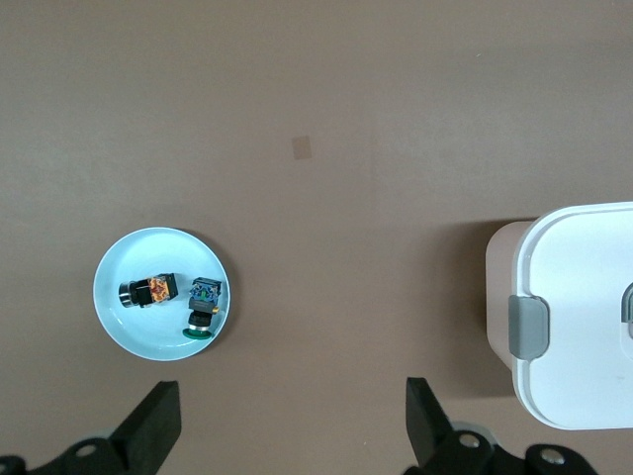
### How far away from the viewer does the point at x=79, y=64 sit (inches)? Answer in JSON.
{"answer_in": 19.9}

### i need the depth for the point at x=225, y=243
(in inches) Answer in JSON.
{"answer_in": 20.9}

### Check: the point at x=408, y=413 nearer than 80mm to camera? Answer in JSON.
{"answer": false}

